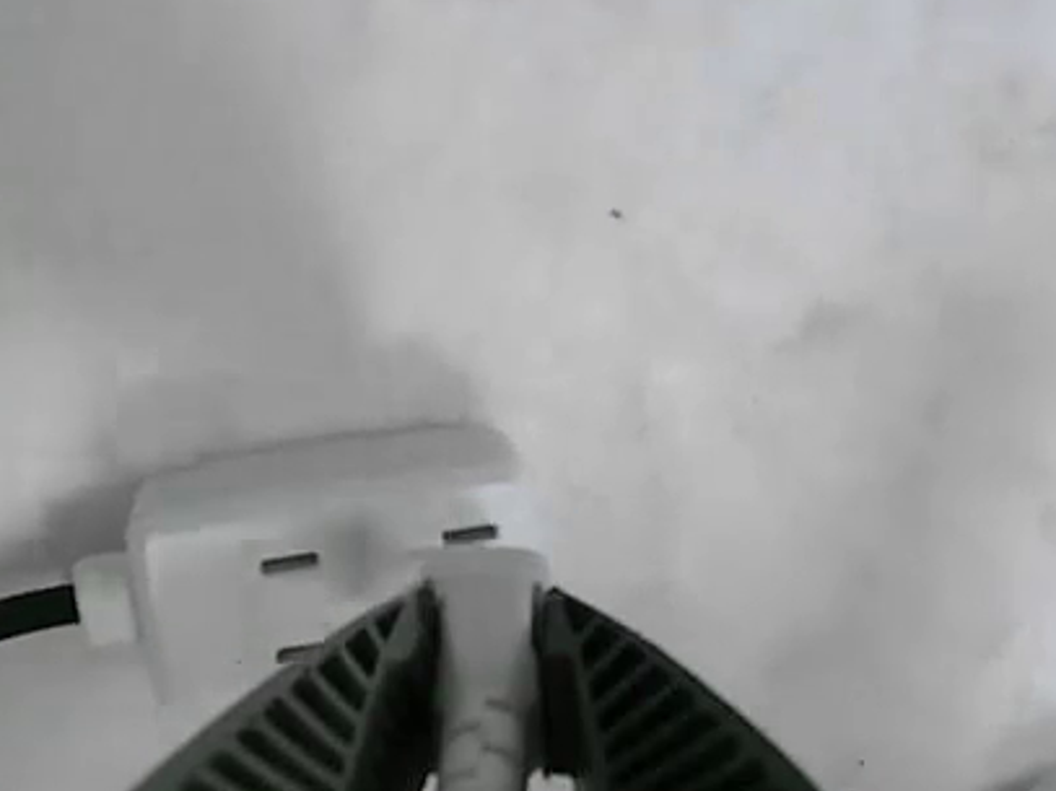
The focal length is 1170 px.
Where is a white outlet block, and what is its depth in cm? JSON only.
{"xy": [258, 551], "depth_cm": 15.3}
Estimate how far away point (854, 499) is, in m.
0.197
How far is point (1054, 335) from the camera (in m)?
0.200
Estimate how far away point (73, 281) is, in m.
0.151
